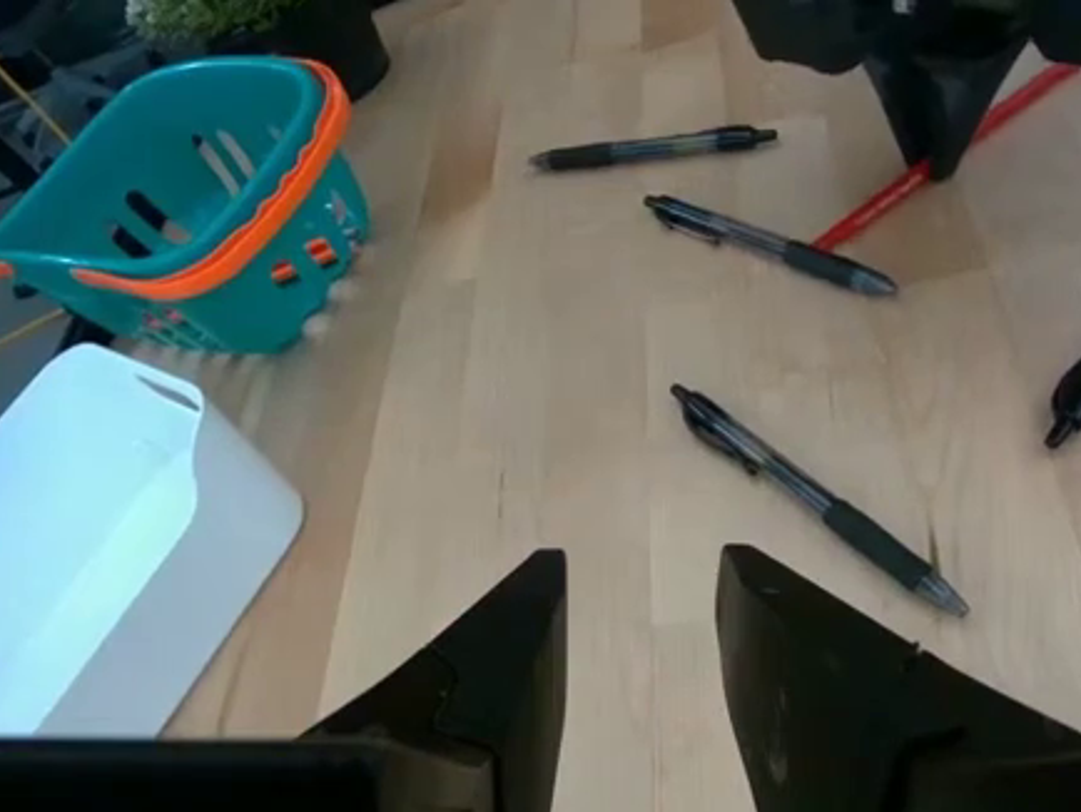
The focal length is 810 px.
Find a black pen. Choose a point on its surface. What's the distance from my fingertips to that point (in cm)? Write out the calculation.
Where the fingertips would meet: pixel (632, 599), depth ≈ 11.0 cm
Black pen: pixel (708, 422), depth ≈ 32.0 cm
Ahead = object depth - fingertip depth = 32.0 - 11.0 = 21.0 cm
Right of the fingertips ≈ 5.0 cm
Down from the fingertips ≈ -3.3 cm
Straight-line distance = √(ahead² + right² + down²) = √(21.0² + 5.0² + (-3.3)²) = 21.8 cm
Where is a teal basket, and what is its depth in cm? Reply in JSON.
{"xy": [160, 220], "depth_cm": 57.7}
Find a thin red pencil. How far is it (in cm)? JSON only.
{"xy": [1044, 85], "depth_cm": 35.5}
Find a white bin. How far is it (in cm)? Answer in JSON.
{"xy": [33, 621], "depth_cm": 42.2}
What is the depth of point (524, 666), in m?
0.07
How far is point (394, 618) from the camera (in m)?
0.34
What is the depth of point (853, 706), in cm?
6.6
